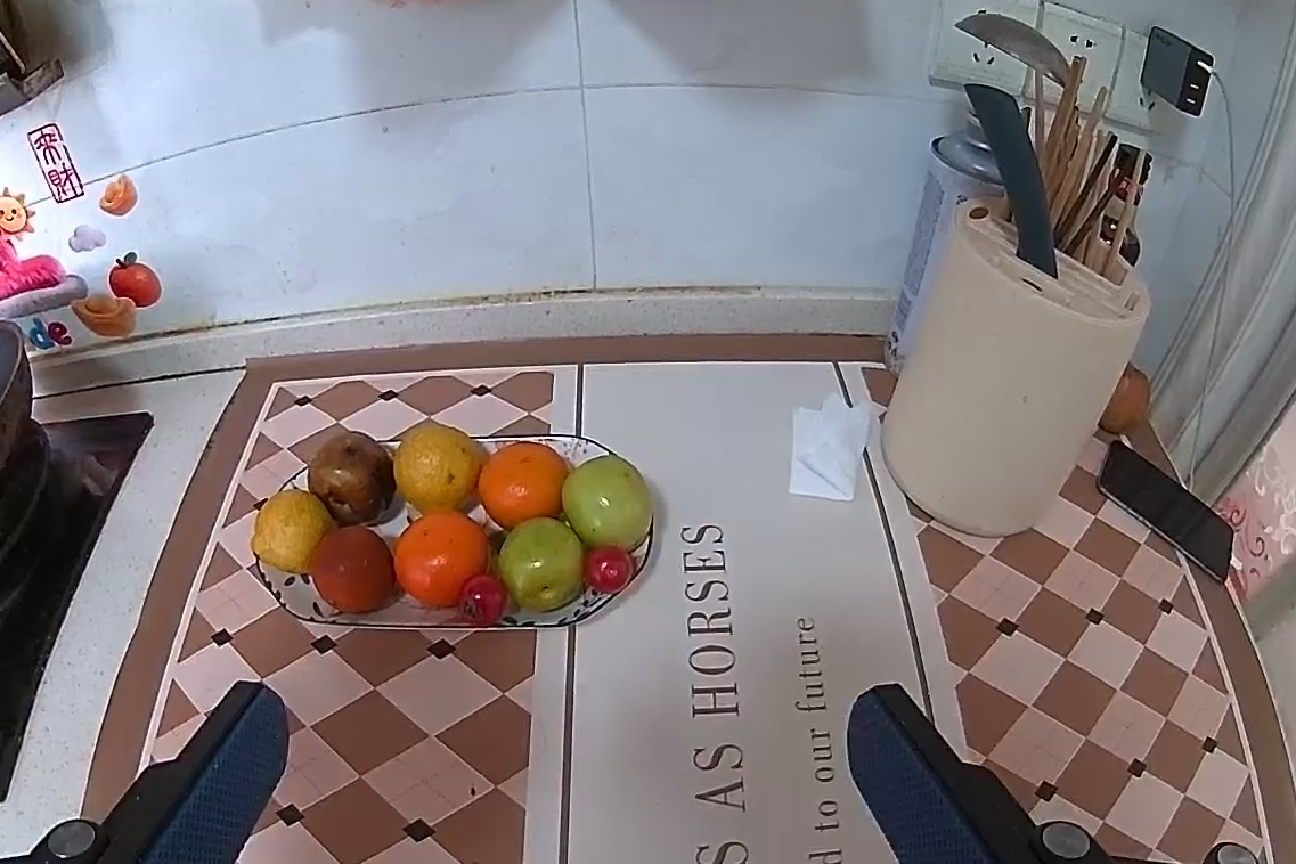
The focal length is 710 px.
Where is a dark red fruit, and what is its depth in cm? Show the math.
Position in the image: (352, 568)
Opposite edges: (344, 528), (360, 614)
Span in the image = √((360 − 344)² + (614 − 528)²) = 87 px
Real span ≈ 5.5 cm
Distance from the camera = focal length × real span / span in the image = 710 × 5.5 / 87 = 44.9 cm
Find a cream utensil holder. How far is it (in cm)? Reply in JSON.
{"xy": [1008, 389], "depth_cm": 37.3}
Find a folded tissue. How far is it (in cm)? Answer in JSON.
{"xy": [829, 446], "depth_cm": 49.7}
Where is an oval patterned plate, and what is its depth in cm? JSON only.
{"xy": [560, 620], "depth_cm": 41.9}
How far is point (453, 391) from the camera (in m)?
0.598
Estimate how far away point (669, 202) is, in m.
0.530
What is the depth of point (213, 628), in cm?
46.3
